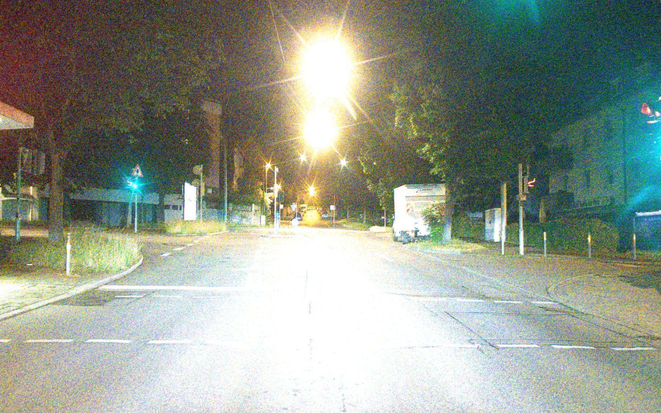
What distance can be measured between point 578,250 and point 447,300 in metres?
16.9

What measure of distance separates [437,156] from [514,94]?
13.3ft

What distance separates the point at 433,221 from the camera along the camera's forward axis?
29388 mm

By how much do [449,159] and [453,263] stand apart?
28.3 ft

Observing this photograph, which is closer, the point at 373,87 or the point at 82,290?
the point at 82,290

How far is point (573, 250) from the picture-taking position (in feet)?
85.3

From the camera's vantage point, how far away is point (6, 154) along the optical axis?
121 ft

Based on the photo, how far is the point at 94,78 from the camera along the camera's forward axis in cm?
1791

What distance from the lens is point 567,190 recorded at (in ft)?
151

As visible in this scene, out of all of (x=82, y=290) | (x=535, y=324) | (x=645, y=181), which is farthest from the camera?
(x=645, y=181)

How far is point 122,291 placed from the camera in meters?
12.1

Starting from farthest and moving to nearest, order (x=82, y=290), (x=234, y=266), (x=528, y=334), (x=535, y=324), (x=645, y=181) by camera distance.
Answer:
(x=645, y=181)
(x=234, y=266)
(x=82, y=290)
(x=535, y=324)
(x=528, y=334)

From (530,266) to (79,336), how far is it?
13.9m

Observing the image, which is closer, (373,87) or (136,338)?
(136,338)

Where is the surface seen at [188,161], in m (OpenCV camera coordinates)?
(-11.27, -3.44, 48.83)

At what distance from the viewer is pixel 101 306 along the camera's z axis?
33.8ft

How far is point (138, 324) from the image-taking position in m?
8.49

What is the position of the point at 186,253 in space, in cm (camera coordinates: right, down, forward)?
(-530, 165, 2255)

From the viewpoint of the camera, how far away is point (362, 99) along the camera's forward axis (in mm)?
43652

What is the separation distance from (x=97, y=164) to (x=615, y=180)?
111 feet

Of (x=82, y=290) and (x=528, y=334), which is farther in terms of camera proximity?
(x=82, y=290)

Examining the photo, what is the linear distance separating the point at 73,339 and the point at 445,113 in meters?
20.9

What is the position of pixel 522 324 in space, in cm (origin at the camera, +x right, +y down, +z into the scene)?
(279, 164, 893)
